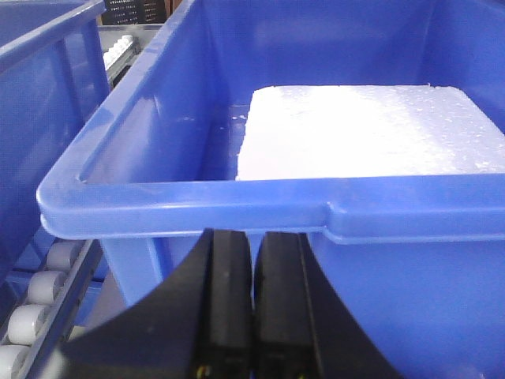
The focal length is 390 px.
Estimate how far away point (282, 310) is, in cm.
8.2
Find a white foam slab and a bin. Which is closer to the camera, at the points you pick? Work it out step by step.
White foam slab: pixel (308, 130), depth ≈ 38.2 cm
Bin: pixel (163, 193), depth ≈ 14.6 cm
Depths: 14.6 < 38.2
Closer: bin
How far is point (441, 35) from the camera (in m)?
0.507
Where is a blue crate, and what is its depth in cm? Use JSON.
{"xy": [53, 78], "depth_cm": 40.0}
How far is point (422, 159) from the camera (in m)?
0.331
